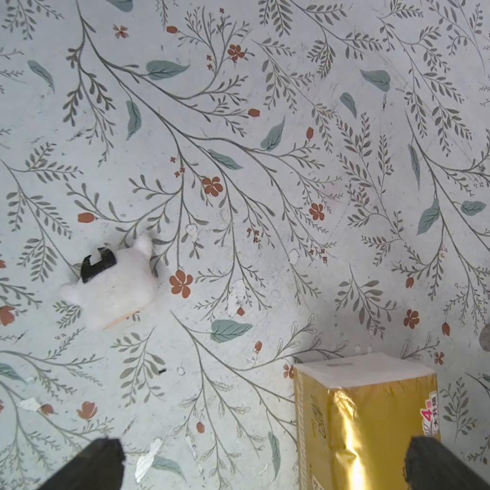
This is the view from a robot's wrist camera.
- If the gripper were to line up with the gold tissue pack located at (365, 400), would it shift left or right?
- Looks like right.
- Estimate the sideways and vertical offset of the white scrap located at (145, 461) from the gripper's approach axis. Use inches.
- You'd move 3.6 in left and 5.0 in down.
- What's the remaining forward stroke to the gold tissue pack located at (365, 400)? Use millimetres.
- 72 mm.
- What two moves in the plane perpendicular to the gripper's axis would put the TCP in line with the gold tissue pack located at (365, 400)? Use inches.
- Go 2.1 in right and 2.2 in down.
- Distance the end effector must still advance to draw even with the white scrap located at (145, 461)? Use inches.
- About 3.3 in.
